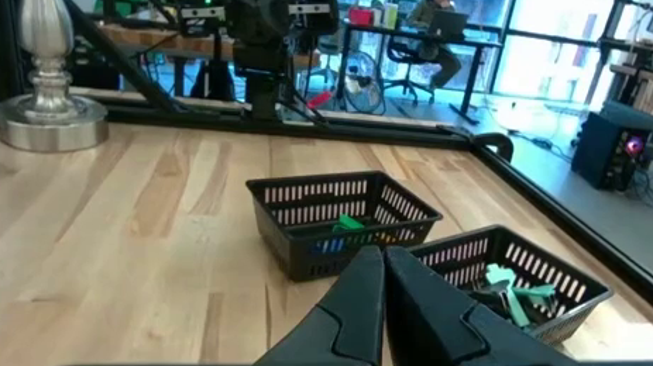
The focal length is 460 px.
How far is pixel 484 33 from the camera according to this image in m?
3.938

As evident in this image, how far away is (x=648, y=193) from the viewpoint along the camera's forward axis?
3.231m

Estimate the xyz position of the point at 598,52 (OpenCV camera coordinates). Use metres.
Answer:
(2.393, -1.147, 3.930)

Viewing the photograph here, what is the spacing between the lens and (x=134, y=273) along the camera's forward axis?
1.229ft

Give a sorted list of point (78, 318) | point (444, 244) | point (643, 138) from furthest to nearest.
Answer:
point (643, 138) → point (444, 244) → point (78, 318)

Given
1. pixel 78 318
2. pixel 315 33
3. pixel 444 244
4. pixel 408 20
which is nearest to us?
pixel 78 318

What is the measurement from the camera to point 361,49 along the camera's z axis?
386.3cm

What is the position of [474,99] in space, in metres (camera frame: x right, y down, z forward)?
(1.358, -0.767, 4.168)

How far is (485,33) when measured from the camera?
3937 millimetres

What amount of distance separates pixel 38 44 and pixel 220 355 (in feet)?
1.507

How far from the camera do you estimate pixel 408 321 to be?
0.081 meters

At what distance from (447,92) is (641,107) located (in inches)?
60.24

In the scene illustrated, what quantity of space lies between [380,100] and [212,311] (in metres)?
3.637

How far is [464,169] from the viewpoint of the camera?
716 mm

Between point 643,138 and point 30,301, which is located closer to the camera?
point 30,301

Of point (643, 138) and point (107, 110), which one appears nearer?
point (107, 110)

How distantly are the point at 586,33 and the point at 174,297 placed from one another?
4503 millimetres

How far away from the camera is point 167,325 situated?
0.324 metres

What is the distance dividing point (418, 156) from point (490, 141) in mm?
142

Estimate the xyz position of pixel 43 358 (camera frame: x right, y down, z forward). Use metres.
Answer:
(-0.174, 0.108, 0.286)

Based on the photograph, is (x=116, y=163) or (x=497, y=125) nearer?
(x=116, y=163)

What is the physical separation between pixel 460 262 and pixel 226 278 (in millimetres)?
198

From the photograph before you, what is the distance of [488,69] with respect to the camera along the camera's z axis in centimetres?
407.1
